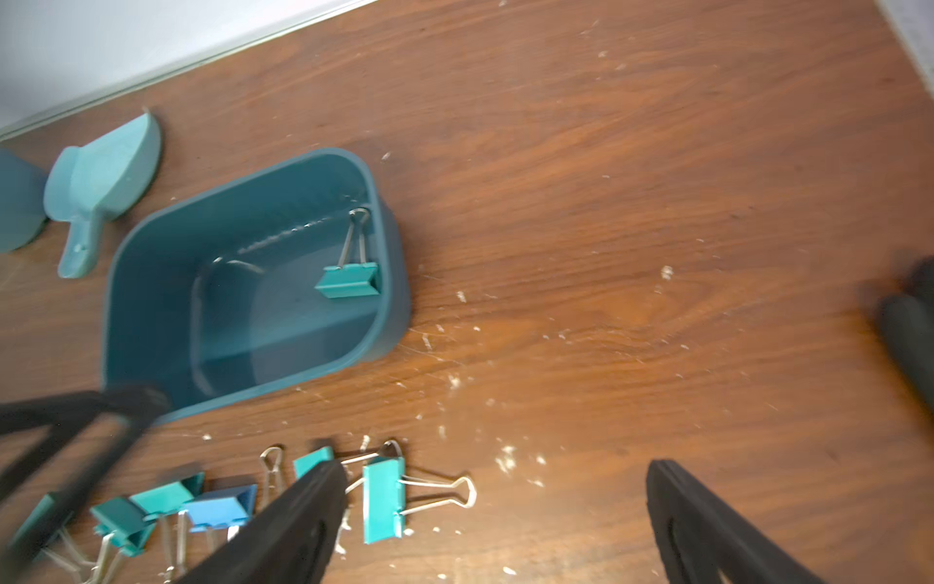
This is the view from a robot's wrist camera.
lateral correction for the binder clips near (348, 282) = left
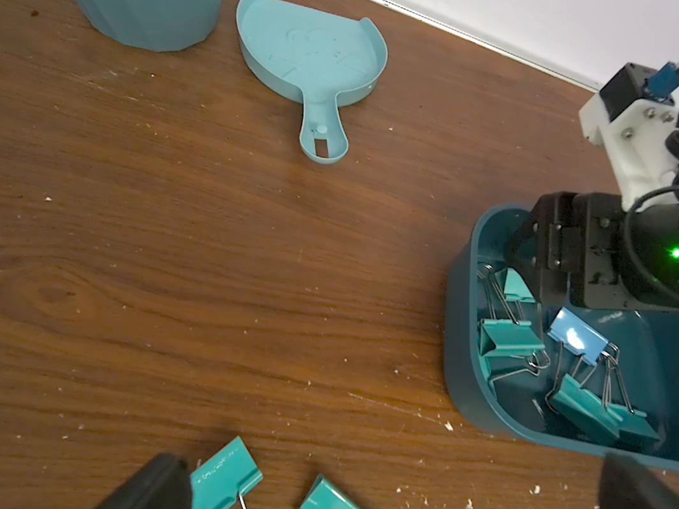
lateral correction for the heaped binder clips near (509, 343) = right
